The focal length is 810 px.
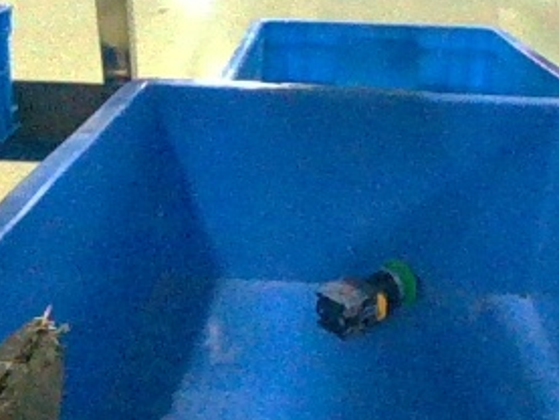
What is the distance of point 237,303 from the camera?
650mm

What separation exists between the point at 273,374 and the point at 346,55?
58.1 cm

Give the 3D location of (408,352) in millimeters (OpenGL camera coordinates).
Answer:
(95, -105, -597)

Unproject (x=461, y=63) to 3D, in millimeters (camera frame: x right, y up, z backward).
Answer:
(241, 195, -1052)

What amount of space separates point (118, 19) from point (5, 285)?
694mm

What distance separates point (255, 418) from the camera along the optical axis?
527 millimetres

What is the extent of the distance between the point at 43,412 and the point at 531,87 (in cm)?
82.3

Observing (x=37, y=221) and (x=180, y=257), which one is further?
(x=180, y=257)

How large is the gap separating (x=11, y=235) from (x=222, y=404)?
215 millimetres

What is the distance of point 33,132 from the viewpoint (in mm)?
1086

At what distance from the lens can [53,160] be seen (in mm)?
464

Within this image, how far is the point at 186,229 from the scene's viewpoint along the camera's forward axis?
2.210 ft

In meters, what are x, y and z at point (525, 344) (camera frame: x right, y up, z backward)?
(0.186, -0.101, -0.606)

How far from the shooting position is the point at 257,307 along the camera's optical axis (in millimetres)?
644

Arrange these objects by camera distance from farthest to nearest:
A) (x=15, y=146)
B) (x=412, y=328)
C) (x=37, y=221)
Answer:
(x=15, y=146) → (x=412, y=328) → (x=37, y=221)

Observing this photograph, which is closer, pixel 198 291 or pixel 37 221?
pixel 37 221

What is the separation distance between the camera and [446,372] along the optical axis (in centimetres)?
57.4

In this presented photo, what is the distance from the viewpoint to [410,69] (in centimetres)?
105.5

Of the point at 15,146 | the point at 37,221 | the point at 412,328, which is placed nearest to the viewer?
the point at 37,221

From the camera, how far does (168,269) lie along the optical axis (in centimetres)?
67.8

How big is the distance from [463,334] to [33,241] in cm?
34.6

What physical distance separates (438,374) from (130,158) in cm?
26.6
